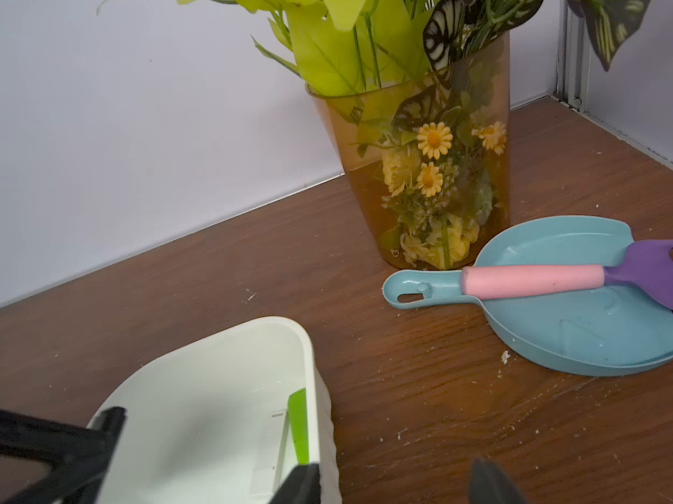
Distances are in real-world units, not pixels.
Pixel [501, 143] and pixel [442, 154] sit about 0.06 m from each other.
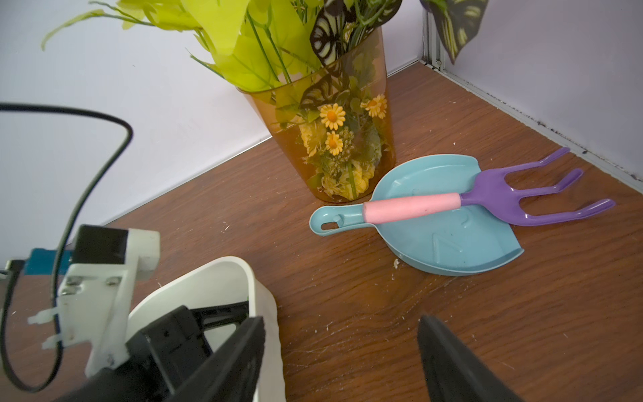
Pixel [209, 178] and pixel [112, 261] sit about 0.39 m from each other.
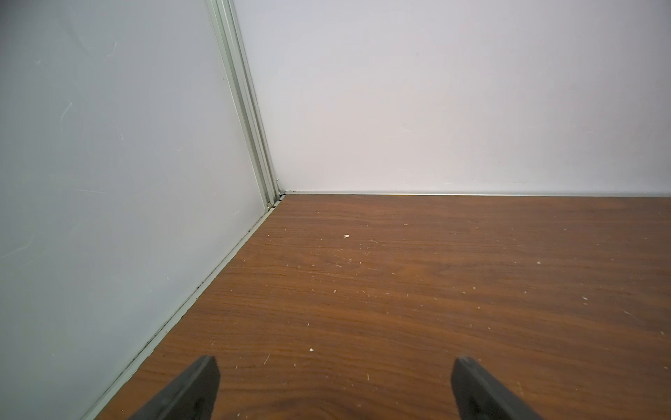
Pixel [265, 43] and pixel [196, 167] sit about 0.24 m from each other.
